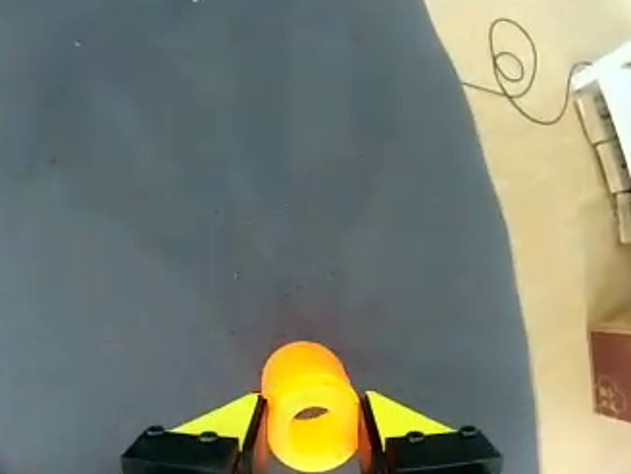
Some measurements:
Is point (437, 409) nearer the camera than point (606, 397), or is it the reverse? Return JSON. -> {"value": "point (437, 409)"}
Quick one: depth of point (277, 8)? Report lengths in cm. Return JSON. -> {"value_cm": 17.2}
Of point (108, 340) and point (508, 58), which has the smaller depth? Return JSON. -> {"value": "point (108, 340)"}
Find the distance between point (428, 307) and the camera. Report lengths in cm. Return JSON. -> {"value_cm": 17.0}
Give me the range from the camera to point (312, 122). Report lengths in cm. Return JSON. -> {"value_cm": 17.0}
